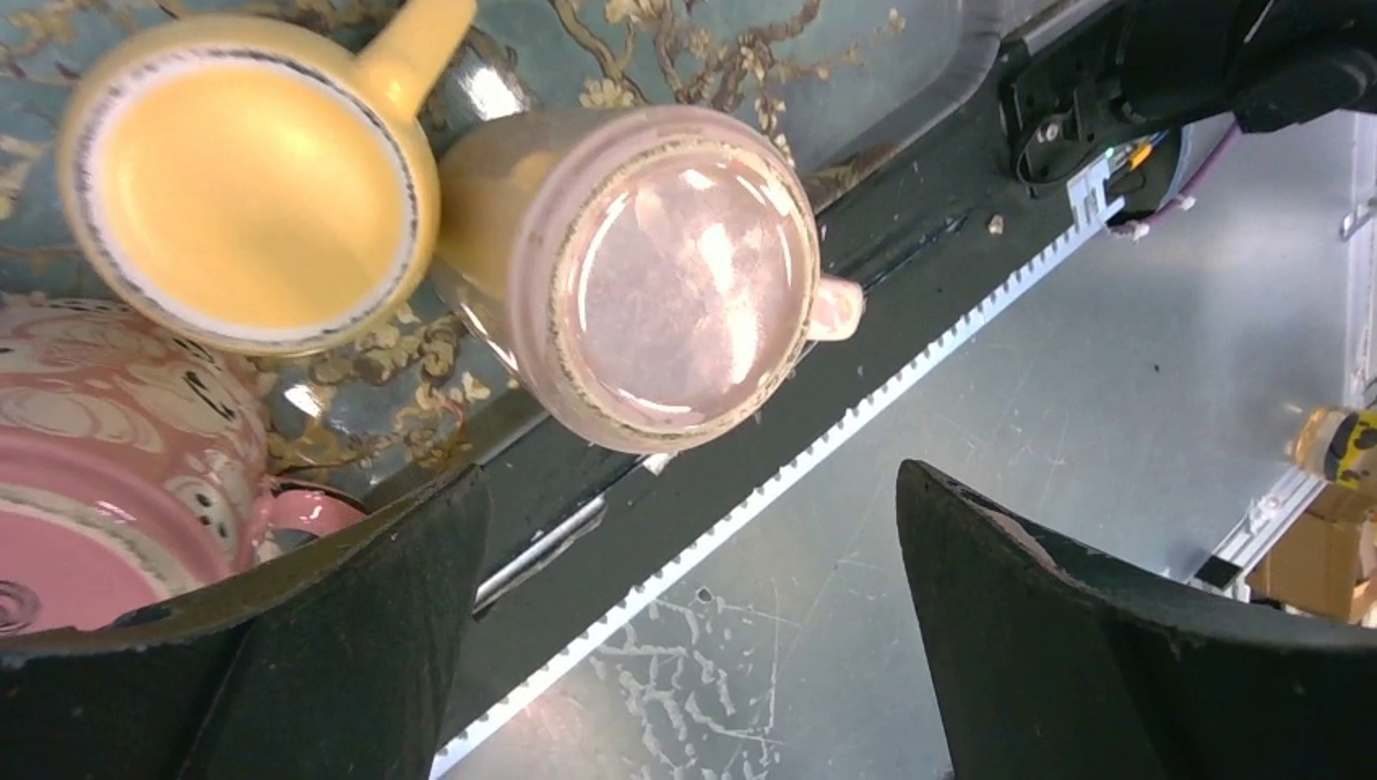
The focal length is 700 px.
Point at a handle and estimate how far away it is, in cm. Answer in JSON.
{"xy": [838, 299], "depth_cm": 21.3}
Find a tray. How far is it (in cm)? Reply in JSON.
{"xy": [833, 72], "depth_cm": 30.2}
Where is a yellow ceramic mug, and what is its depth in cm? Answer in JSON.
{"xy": [246, 163], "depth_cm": 12.7}
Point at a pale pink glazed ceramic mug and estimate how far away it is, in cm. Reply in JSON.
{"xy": [140, 499], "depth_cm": 12.5}
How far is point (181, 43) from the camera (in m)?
0.12
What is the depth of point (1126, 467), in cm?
50.9
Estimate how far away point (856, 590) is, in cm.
40.2
